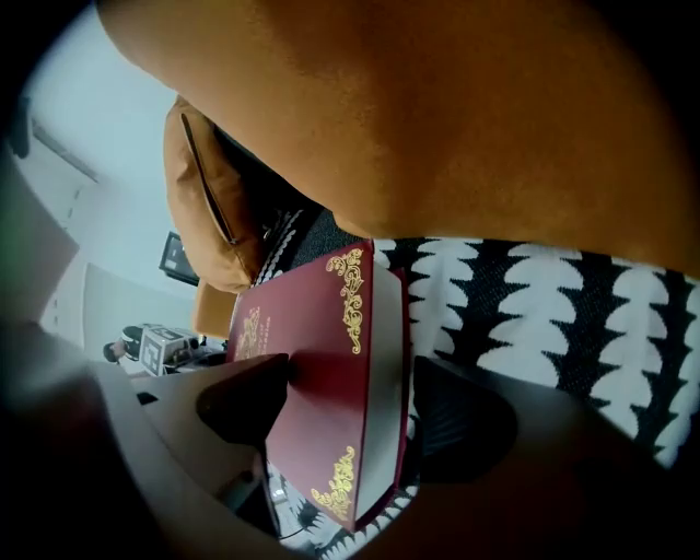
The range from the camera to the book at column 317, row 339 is 0.086 metres.
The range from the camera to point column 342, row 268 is 0.092 metres.
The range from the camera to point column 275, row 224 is 0.481 metres.
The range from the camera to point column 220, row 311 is 0.587 metres.
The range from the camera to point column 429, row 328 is 0.102 metres.
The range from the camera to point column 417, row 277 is 0.121 metres.
